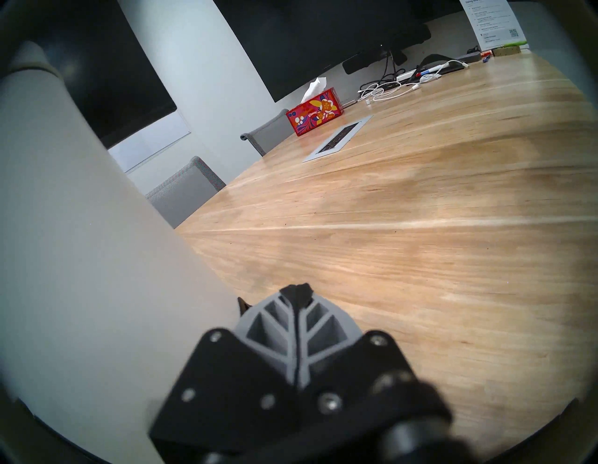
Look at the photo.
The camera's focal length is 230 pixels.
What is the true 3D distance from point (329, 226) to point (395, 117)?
That's roughly 40.1 cm.
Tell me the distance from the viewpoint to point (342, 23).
It's about 97.6 cm away.
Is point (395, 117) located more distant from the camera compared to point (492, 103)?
yep
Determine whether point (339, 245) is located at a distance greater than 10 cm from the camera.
yep
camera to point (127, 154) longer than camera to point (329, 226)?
yep
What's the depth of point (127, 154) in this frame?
Its depth is about 209.4 cm.
